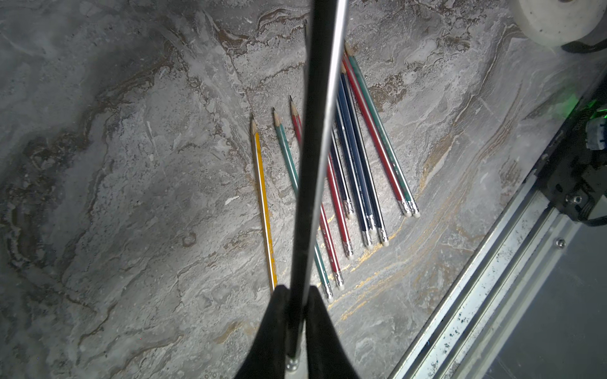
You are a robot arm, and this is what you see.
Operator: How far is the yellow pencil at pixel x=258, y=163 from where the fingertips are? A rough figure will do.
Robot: 5 in
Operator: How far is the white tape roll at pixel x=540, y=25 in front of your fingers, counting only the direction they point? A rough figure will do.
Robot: 9 in
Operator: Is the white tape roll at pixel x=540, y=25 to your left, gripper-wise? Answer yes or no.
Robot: no
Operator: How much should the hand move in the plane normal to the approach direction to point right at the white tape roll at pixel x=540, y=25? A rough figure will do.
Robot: 11 in right, then 5 in up
